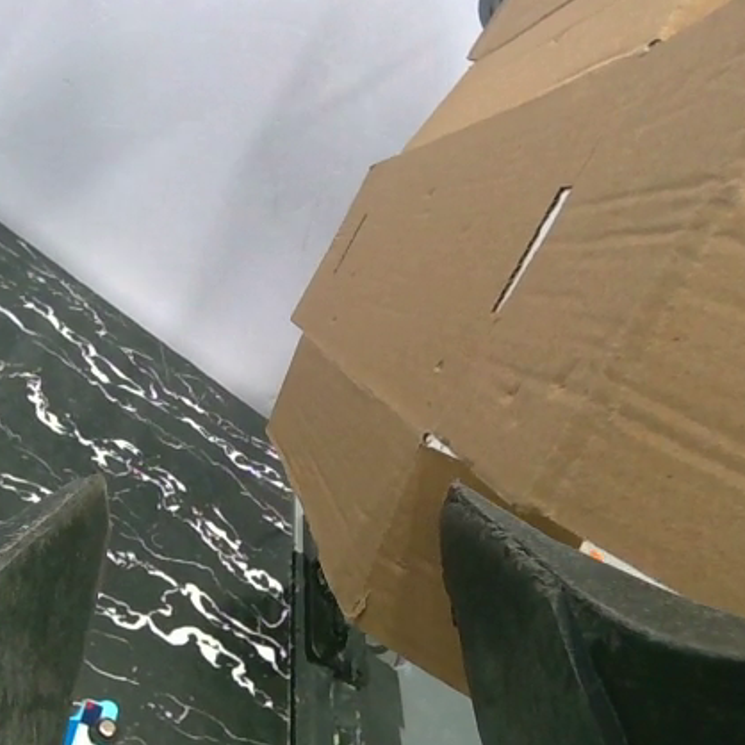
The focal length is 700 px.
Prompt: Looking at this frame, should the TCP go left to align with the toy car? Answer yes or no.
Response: yes

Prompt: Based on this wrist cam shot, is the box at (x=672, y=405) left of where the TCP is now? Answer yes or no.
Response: no

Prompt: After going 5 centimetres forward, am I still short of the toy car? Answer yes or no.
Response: no

